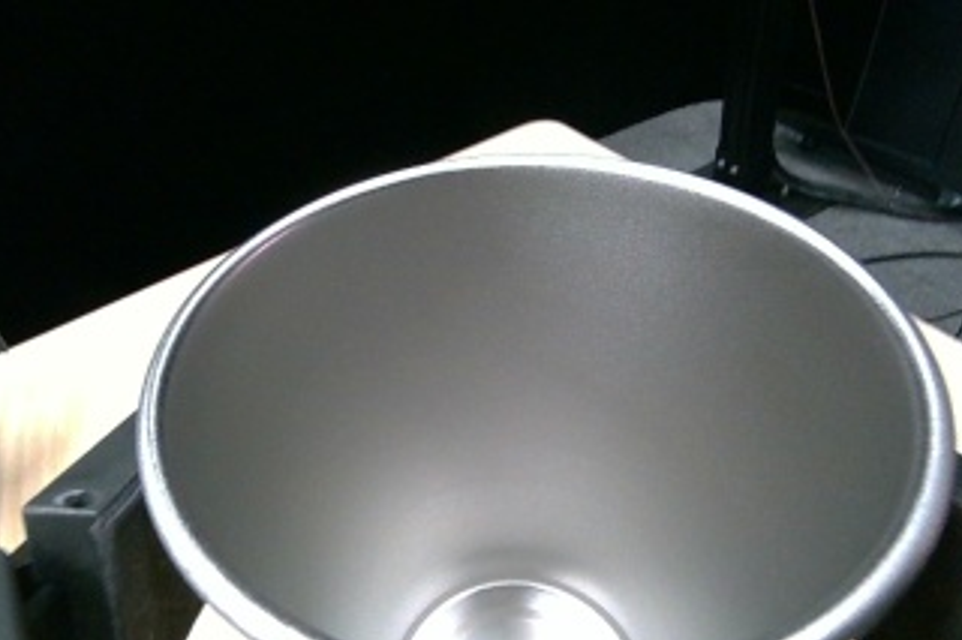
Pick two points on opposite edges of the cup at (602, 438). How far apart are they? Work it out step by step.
True size ≈ 7.6 cm
Edges: (136, 438), (951, 438)
Size in the image = 951 - 136 = 815 px
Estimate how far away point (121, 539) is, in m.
0.063
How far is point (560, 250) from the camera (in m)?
0.094
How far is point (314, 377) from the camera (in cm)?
9.0
